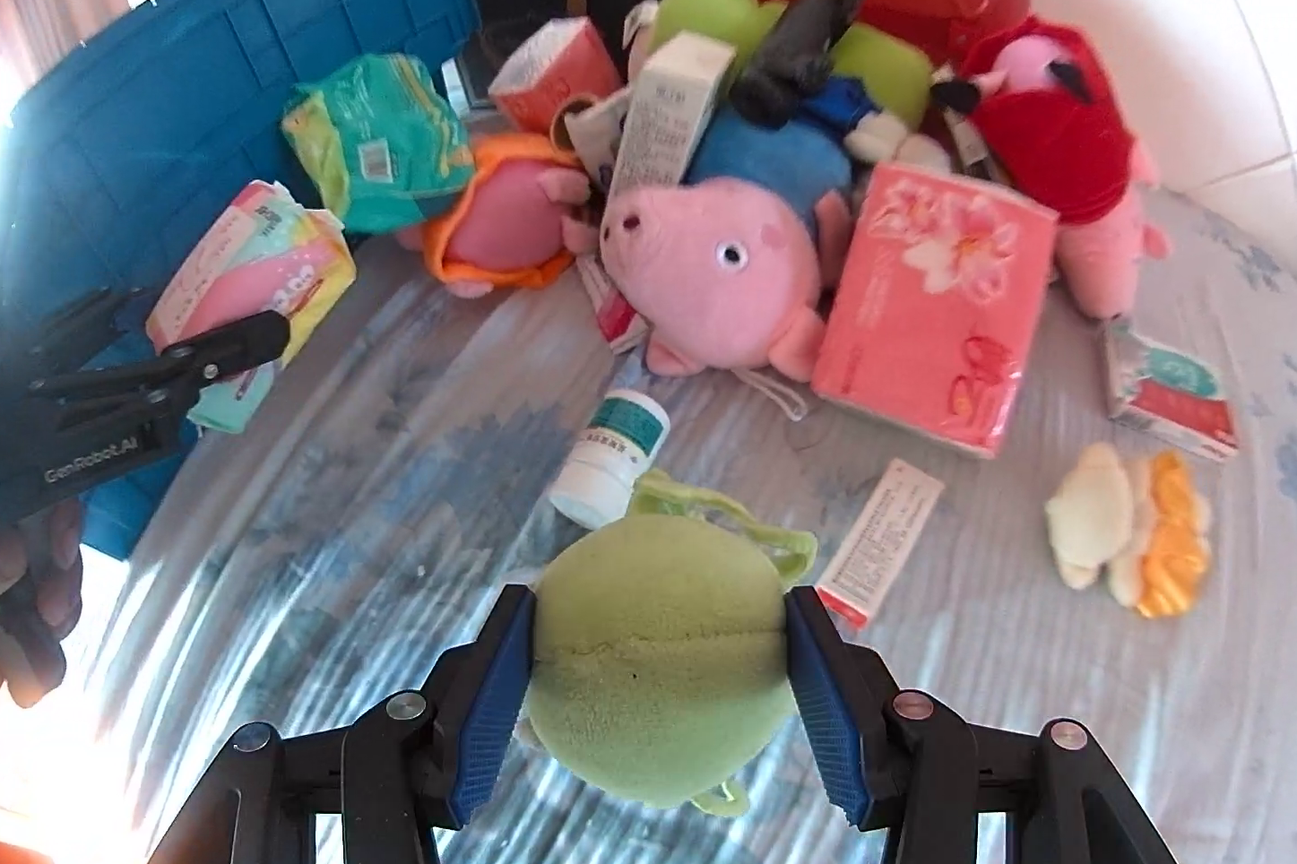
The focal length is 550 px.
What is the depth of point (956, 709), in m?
0.185
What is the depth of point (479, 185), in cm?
28.8
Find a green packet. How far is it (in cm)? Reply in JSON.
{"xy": [384, 151], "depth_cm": 26.3}
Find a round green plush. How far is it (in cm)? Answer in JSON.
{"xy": [659, 635], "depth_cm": 10.2}
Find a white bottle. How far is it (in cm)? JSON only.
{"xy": [618, 445], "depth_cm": 23.7}
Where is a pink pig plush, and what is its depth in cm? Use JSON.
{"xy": [718, 263], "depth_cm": 22.8}
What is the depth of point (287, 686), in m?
0.220
